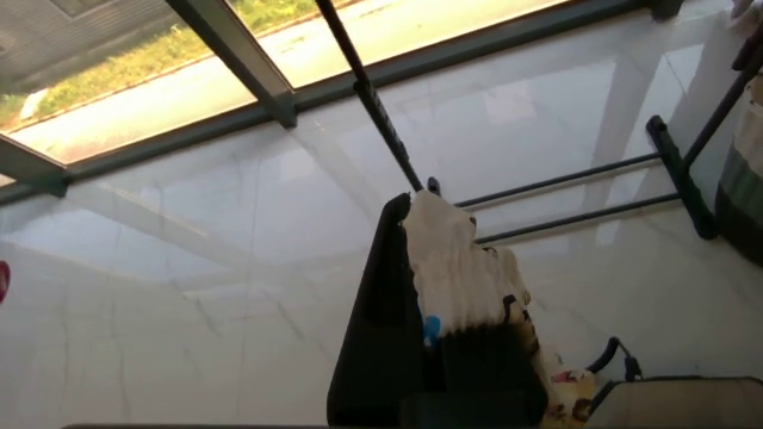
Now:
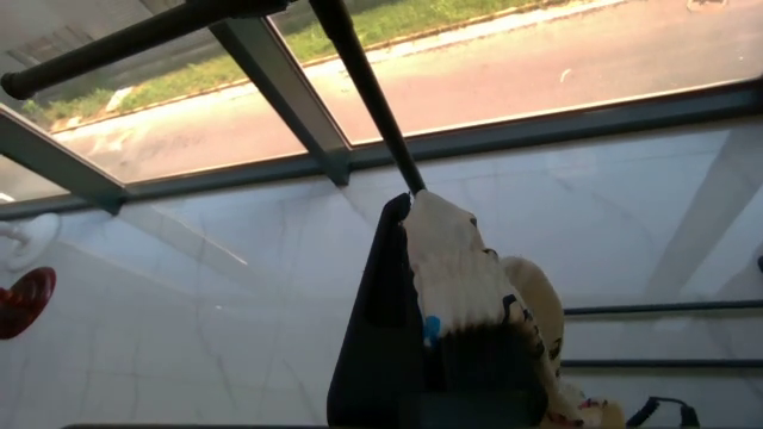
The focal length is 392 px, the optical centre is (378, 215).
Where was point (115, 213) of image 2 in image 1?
[61, 196]
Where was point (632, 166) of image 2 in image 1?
[547, 67]
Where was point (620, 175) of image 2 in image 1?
[538, 76]
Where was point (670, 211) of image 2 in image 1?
[583, 98]
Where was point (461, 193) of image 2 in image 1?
[403, 117]
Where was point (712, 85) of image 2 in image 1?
out of view
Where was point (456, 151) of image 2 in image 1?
[392, 81]
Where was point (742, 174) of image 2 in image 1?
[634, 58]
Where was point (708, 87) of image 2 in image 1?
out of view
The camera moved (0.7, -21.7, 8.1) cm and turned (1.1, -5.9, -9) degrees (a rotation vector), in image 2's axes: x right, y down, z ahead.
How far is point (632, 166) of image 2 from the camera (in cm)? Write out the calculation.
Match in image 1: (547, 67)
Lens distortion: small
Corrected for the turn = (547, 67) rotated by (-1.1, 5.9, 9) degrees = (618, 100)
Parallax in y = 100 - 166 = -66 px
Pixels from centre = 100 - 215 = -115 px
Depth = (focal length × move down - pixels from centre × move ahead) / parallax = (392 × (-21.7) - (-115) × 8.1) / (-66) = (-8506.4 - (-931.5)) / (-66) = -7574.9 / (-66) = 114.8 cm
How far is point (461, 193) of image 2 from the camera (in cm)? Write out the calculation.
Match in image 1: (403, 117)
Lens distortion: small
Corrected for the turn = (403, 117) rotated by (-1.1, 5.9, 9) degrees = (458, 132)
Parallax in y = 132 - 193 = -61 px
Pixels from centre = 132 - 215 = -83 px
Depth = (focal length × move down - pixels from centre × move ahead) / parallax = (392 × (-21.7) - (-83) × 8.1) / (-61) = (-8506.4 - (-672.3)) / (-61) = -7834.1 / (-61) = 128.4 cm
